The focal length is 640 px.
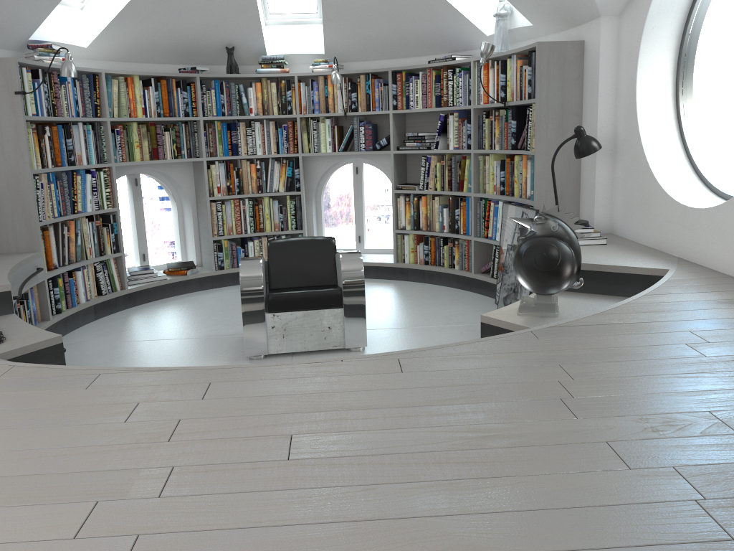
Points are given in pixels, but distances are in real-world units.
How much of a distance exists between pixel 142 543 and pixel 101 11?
5.08m

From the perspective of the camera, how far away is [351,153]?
20.6ft

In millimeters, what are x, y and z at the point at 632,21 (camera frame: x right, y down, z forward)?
(1712, -1510, 4095)

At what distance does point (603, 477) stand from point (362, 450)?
0.56m

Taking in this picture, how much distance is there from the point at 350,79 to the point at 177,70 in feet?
5.48

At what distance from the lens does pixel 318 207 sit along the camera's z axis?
6.92 metres

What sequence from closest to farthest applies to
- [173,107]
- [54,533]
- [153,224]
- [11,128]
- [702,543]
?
[702,543] < [54,533] < [11,128] < [173,107] < [153,224]

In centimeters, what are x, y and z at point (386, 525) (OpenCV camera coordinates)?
(4, 53, 126)

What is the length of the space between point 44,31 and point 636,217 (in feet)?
15.2

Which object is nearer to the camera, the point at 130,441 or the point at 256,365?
the point at 130,441

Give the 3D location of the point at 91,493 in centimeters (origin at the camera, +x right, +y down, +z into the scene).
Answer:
(-61, 53, 141)

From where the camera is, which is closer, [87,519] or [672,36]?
[87,519]

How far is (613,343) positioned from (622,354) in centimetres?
12

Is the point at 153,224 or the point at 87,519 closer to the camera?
the point at 87,519

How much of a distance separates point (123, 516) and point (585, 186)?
160 inches

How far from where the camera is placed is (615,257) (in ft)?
12.2

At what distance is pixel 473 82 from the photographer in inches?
214

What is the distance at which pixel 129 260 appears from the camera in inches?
942

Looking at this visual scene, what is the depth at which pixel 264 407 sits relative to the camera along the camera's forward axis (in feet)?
5.99

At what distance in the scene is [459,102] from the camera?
220 inches

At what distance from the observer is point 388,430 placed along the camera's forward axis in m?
1.66

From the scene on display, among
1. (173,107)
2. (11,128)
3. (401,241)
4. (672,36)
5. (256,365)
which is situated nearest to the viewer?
(256,365)

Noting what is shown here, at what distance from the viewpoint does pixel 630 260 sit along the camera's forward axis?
3.61m
